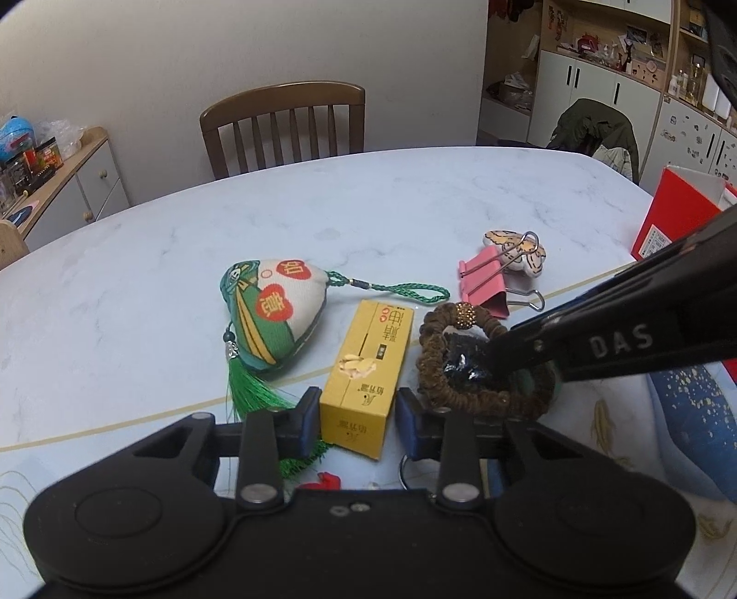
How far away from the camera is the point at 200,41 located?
0.633m

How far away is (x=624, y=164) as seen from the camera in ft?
3.113

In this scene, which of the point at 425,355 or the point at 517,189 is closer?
the point at 425,355

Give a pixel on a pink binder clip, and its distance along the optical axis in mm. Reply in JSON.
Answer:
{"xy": [484, 281], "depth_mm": 219}

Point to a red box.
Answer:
[677, 216]

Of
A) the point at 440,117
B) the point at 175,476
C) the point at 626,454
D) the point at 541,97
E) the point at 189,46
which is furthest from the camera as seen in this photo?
the point at 541,97

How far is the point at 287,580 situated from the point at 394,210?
31.3 centimetres

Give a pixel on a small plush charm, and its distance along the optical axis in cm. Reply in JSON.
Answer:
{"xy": [515, 256], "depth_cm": 22.5}

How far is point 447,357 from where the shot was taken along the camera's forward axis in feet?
0.542

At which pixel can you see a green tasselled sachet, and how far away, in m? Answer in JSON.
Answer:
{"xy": [267, 308], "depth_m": 0.179}

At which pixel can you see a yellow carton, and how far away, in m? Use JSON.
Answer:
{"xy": [368, 363], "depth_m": 0.157}

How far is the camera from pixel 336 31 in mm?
753

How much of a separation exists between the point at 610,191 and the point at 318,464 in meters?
0.522

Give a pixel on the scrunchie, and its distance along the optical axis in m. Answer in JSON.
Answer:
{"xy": [479, 396], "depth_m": 0.145}

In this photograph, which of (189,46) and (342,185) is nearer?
(342,185)

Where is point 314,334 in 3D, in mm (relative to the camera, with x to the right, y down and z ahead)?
(-30, 12, 214)

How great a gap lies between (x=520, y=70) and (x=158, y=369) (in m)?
2.983

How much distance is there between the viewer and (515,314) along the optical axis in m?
0.224

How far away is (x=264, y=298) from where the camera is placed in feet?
0.595

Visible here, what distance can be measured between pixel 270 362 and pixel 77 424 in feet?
0.493

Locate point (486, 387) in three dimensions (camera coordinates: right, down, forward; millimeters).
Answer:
(60, 35, 156)

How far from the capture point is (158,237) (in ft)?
0.986

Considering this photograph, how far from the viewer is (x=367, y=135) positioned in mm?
1044
